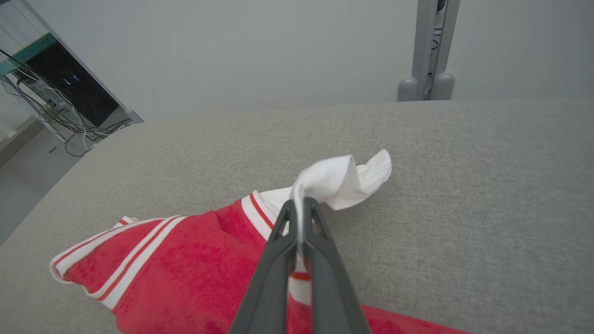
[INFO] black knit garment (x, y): Not in the image
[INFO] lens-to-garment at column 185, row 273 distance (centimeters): 14.1
